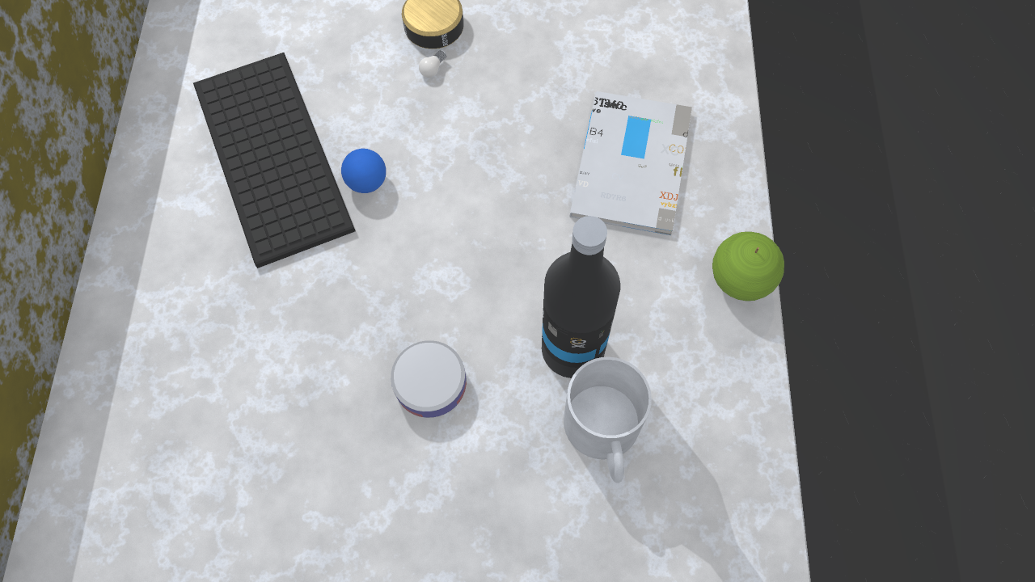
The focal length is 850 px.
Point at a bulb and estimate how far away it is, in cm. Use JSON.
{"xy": [431, 64], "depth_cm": 115.9}
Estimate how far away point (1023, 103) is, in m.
1.898
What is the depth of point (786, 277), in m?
1.735
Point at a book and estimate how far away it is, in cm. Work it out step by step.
Pixel: (632, 162)
Edges: (582, 154), (682, 171)
Size in the image = sqrt((682 - 582)^2 + (171 - 154)^2) = 101 px
True size ≈ 13.1 cm
Distance = focal length * true size / size in the image = 850 * 13.1 / 101 = 110.2 cm
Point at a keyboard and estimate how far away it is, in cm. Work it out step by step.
Pixel: (272, 160)
Edges: (225, 175), (318, 140)
Size in the image = sqrt((318 - 225)^2 + (175 - 140)^2) = 99 px
True size ≈ 12.9 cm
Distance = focal length * true size / size in the image = 850 * 12.9 / 99 = 110.8 cm
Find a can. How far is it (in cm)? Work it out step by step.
Pixel: (428, 378)
Edges: (411, 344), (446, 413)
Size in the image = sqrt((446 - 411)^2 + (413 - 344)^2) = 77 px
True size ≈ 8.9 cm
Distance = focal length * true size / size in the image = 850 * 8.9 / 77 = 98.2 cm
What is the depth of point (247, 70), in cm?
116.8
